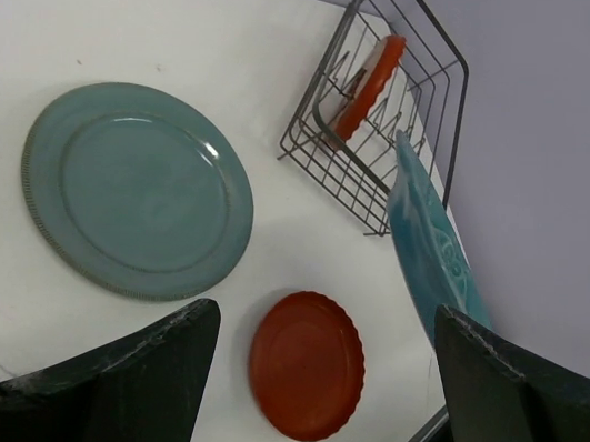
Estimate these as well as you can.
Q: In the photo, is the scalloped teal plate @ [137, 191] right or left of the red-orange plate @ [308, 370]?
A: left
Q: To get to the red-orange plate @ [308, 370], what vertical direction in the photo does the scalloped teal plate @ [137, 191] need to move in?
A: down
